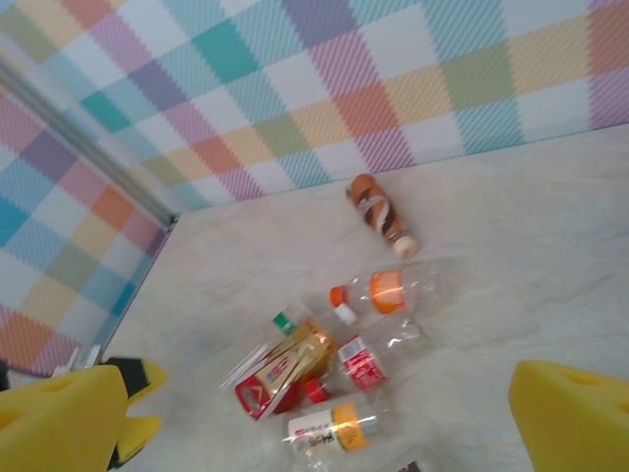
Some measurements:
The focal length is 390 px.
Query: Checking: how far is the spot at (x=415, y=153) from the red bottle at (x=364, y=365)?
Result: 40.0 centimeters
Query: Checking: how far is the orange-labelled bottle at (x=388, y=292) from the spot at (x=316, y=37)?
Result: 37.9 centimeters
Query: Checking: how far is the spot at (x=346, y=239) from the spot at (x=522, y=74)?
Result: 34.9 centimeters
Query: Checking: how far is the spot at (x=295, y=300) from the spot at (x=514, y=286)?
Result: 31.9 centimeters
